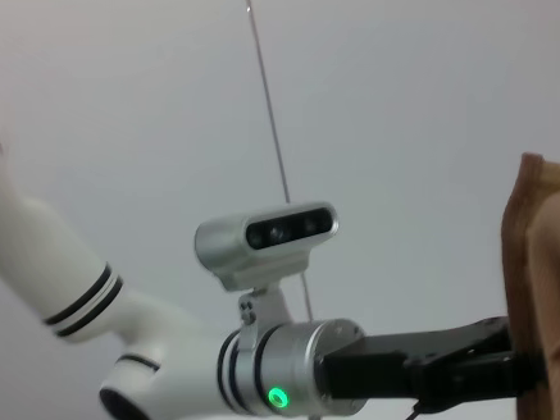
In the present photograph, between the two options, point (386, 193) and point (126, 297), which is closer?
point (126, 297)

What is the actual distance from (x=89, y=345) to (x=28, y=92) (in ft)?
0.92

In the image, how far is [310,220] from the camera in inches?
20.42

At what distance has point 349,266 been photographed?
2.966 ft

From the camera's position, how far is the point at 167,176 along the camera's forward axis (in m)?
0.88

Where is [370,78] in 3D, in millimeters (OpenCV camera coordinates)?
(106, -152, 906)

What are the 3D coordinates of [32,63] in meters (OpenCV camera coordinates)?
(-0.264, -0.157, 0.859)

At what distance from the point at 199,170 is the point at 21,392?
0.997 ft

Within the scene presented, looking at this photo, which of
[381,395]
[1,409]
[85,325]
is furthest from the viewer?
[1,409]

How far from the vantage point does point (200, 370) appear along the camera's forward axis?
529mm

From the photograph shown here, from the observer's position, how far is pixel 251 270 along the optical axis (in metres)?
0.51

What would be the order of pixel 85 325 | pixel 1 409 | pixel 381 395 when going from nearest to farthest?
pixel 381 395 < pixel 85 325 < pixel 1 409

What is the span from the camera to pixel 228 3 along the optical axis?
0.89 meters

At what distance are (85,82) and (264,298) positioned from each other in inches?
17.63

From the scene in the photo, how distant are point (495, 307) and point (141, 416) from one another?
51.7 cm

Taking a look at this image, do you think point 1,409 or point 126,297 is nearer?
point 126,297

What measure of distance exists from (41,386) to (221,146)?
324mm

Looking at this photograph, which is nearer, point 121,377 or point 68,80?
point 121,377

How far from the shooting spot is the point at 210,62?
883 mm

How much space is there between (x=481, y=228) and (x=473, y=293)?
0.08m

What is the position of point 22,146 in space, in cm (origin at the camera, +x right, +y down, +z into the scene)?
(-27.6, -6.8, 85.7)

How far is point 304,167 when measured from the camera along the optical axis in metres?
0.90

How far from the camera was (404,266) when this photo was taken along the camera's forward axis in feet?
3.00
